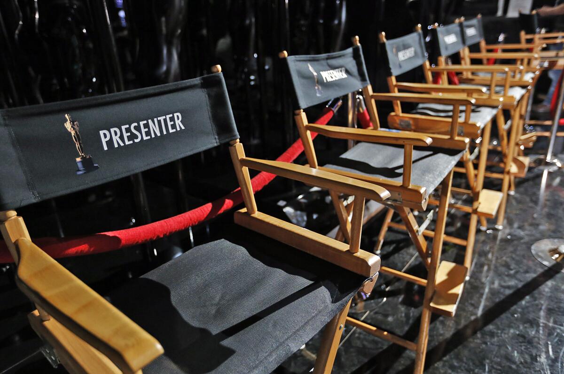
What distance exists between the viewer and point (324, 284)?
85cm

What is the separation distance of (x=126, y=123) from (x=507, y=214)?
2319 mm

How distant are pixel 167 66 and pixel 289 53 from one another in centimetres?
94

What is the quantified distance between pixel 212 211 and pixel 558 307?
4.98 ft

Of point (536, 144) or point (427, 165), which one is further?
point (536, 144)

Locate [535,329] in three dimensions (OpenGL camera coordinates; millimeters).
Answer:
(998, -560, -1505)

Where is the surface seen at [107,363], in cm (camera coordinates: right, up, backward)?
(-31, -32, -68)

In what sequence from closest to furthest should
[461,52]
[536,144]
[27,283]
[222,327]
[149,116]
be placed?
1. [27,283]
2. [222,327]
3. [149,116]
4. [461,52]
5. [536,144]

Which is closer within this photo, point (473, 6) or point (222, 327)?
point (222, 327)

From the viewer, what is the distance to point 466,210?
191 cm

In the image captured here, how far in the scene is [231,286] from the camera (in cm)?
86

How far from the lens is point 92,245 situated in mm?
928

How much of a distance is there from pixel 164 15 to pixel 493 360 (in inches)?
66.7

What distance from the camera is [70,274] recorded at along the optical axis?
1.97ft

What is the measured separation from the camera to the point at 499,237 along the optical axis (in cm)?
213

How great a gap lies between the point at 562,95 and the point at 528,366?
2196 mm

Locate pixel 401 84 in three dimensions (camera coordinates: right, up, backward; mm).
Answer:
(541, 465, -1737)

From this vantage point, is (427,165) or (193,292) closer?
(193,292)

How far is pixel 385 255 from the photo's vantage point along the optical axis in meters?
2.00

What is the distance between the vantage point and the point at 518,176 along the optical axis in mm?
2615

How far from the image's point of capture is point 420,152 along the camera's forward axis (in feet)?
4.69

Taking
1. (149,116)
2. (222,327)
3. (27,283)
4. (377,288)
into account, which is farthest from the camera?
(377,288)

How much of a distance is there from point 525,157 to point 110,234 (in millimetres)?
2753
